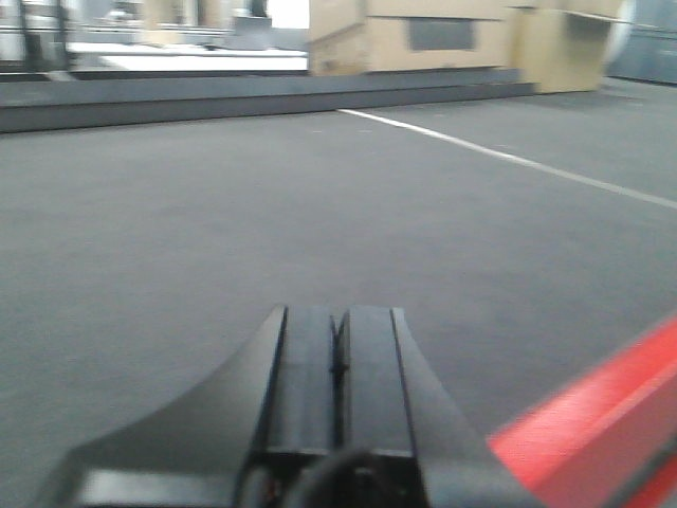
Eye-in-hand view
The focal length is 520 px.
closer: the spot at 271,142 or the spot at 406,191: spot at 406,191
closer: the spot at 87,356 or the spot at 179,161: spot at 87,356
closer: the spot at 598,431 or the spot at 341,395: spot at 341,395
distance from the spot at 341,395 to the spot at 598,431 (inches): 10.9
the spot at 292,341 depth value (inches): 4.3
